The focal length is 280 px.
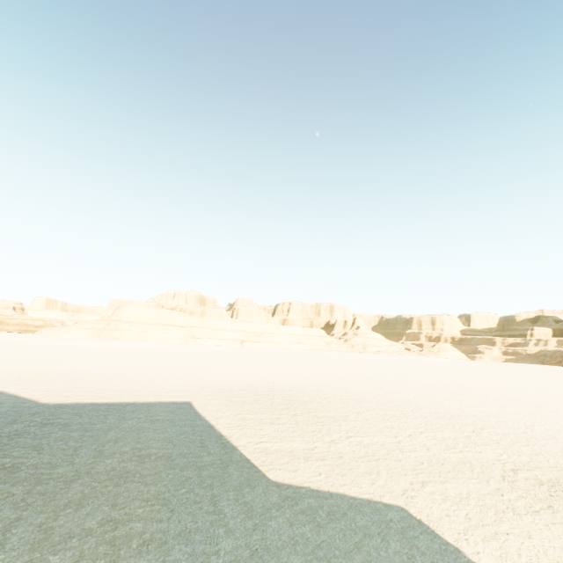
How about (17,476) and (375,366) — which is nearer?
(17,476)

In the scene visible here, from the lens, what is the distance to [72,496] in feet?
20.4

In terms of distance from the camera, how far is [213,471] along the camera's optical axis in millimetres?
7777

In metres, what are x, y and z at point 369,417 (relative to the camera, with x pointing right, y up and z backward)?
(4.48, -6.96, -14.41)

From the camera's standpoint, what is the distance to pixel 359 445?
1038 centimetres

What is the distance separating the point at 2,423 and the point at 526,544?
52.3 feet

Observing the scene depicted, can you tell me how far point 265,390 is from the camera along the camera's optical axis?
20.1 metres

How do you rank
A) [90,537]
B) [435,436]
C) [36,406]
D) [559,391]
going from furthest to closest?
[559,391], [36,406], [435,436], [90,537]

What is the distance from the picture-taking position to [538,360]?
7550cm

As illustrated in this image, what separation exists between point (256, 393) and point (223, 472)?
11.2 metres

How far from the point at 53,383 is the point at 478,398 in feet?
101

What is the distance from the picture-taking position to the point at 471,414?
1634 cm

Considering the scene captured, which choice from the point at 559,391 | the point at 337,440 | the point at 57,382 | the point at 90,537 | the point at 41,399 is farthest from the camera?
the point at 559,391

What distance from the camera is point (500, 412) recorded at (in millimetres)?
17531

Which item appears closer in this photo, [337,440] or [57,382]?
[337,440]

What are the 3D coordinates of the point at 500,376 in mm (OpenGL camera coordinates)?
(33416, -14456, -43031)

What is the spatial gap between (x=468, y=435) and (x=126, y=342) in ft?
207

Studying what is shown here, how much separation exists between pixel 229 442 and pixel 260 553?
525cm

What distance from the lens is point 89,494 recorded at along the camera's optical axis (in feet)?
20.8

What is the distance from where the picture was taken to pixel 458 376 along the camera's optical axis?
124ft

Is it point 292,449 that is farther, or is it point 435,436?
point 435,436

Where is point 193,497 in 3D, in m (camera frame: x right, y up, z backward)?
(-2.01, -4.97, -6.48)

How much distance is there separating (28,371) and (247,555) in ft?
83.8
